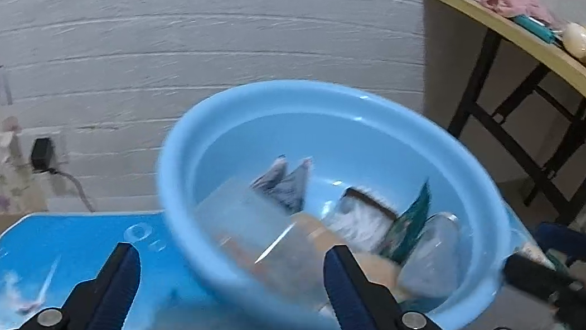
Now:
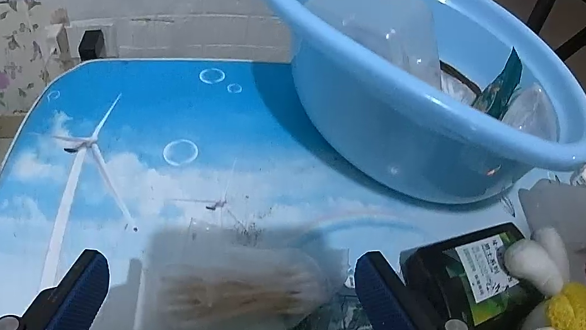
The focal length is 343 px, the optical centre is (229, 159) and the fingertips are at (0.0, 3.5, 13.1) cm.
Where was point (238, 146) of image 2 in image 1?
[162, 306]
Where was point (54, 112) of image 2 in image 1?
[5, 272]
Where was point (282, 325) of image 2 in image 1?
out of view
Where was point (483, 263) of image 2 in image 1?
out of view
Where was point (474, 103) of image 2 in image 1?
[386, 237]
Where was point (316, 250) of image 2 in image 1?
out of view
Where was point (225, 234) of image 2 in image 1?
out of view
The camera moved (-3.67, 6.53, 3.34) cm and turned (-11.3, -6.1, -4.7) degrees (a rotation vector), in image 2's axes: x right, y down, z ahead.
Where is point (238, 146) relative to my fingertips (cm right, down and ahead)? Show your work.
In image 1: (162, 306)
Lens distortion: too large to triangulate
Depth ≈ 21.6 cm
Right of the camera = (x - centre x) * depth / focal length = (238 - 229) * 21.6 / 343 = 0.6 cm
Down from the camera = (y - centre y) * depth / focal length = (146 - 159) * 21.6 / 343 = -0.8 cm
From the fingertips = (right, down, depth) - fingertips = (0.6, -0.8, 21.6) - (0.0, 3.5, 13.1) = (0.6, -4.3, 8.5) cm
Between the fingers? no
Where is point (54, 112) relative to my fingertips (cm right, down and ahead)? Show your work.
In image 1: (5, 272)
Lens distortion: too large to triangulate
Depth ≈ 22.9 cm
Right of the camera ≈ -13.0 cm
Down from the camera ≈ -3.5 cm
From the fingertips = (right, down, depth) - fingertips = (-13.0, -3.5, 22.9) - (0.0, 3.5, 13.1) = (-13.0, -7.0, 9.8) cm
Between the fingers? no
